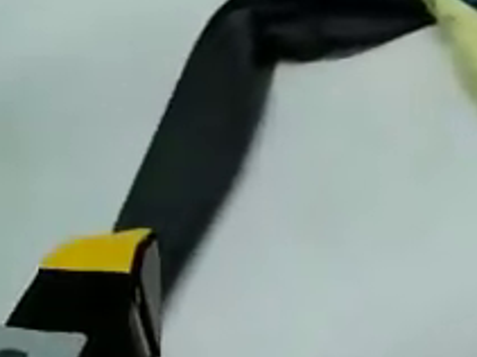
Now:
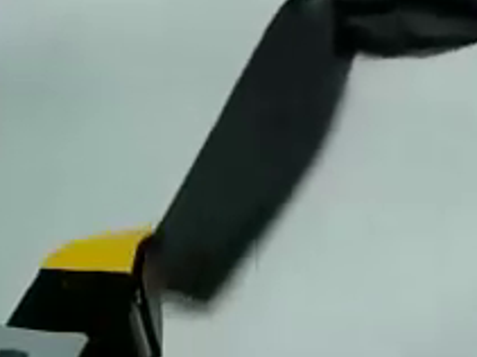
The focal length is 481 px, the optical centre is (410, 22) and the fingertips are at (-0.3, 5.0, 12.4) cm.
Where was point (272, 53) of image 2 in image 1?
[198, 69]
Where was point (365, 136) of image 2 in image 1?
[289, 145]
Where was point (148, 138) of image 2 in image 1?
[94, 163]
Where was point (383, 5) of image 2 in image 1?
[300, 13]
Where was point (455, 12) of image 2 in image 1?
[374, 11]
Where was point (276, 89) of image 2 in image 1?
[203, 105]
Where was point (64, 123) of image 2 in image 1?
[22, 153]
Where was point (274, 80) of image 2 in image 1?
[201, 97]
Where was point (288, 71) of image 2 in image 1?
[213, 87]
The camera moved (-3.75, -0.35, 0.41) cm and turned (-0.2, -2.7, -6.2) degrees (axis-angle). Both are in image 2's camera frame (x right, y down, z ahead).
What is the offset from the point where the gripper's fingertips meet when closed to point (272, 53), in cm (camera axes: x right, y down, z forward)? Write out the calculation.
Match in image 1: (198, 69)
Lens distortion: too large to triangulate
Depth ≈ 28.1 cm
Right of the camera ≈ -8.3 cm
Down from the camera ≈ 1.9 cm
From the fingertips = (right, down, depth) - fingertips = (-8.3, 1.9, 28.1) - (-0.3, 5.0, 12.4) = (-8.0, -3.1, 15.7) cm
Between the fingers? no
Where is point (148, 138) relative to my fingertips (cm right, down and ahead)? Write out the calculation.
Match in image 1: (94, 163)
Lens distortion: too large to triangulate
Depth ≈ 23.6 cm
Right of the camera ≈ -14.8 cm
Down from the camera ≈ 6.6 cm
From the fingertips = (right, down, depth) - fingertips = (-14.8, 6.6, 23.6) - (-0.3, 5.0, 12.4) = (-14.5, 1.6, 11.2) cm
Between the fingers? no
